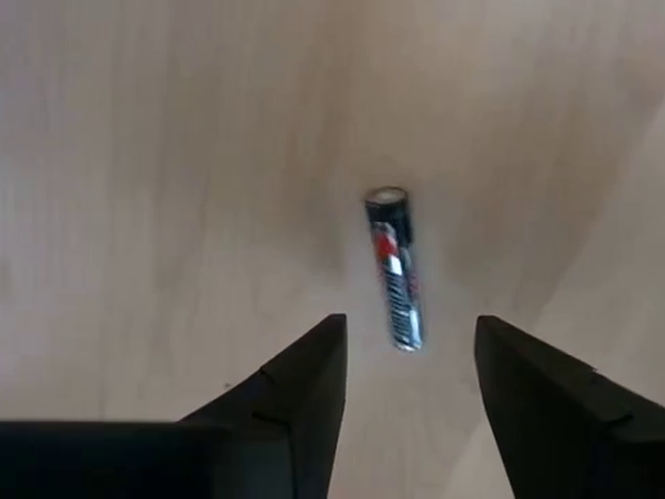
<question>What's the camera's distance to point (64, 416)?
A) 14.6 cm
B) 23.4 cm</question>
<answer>A) 14.6 cm</answer>
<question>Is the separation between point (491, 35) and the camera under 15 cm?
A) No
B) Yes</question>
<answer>B) Yes</answer>
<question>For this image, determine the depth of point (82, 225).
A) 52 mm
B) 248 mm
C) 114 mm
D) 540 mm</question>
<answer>C) 114 mm</answer>
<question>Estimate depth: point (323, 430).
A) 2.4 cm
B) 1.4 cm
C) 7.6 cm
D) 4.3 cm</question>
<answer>C) 7.6 cm</answer>
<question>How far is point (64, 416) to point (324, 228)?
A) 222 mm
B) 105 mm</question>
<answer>B) 105 mm</answer>
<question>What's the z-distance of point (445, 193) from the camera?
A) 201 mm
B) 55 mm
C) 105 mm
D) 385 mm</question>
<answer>C) 105 mm</answer>
